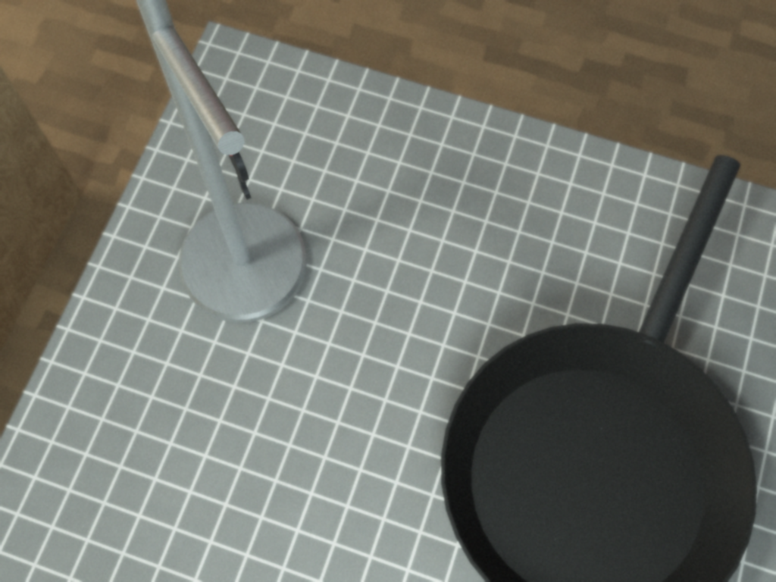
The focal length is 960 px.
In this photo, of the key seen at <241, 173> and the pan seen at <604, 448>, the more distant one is the pan.
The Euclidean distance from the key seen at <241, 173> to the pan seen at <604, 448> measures 43.0 centimetres.
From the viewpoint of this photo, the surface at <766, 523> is 76.4 centimetres away.
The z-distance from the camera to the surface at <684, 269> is 78.2 centimetres.
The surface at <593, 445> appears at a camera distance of 78.2 centimetres.
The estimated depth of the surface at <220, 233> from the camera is 83.8 centimetres.
